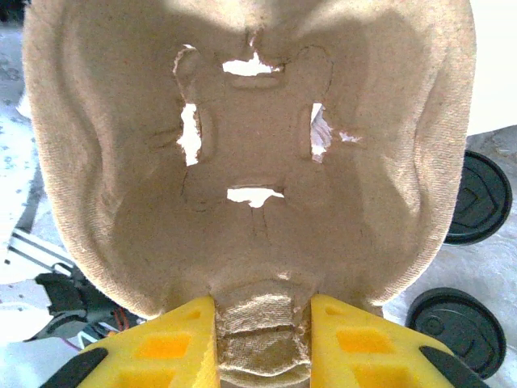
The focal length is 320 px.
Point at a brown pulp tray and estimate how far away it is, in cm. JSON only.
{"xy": [250, 153], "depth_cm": 10.7}
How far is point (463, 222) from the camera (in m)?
0.271
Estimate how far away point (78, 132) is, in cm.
7.5
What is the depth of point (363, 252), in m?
0.095
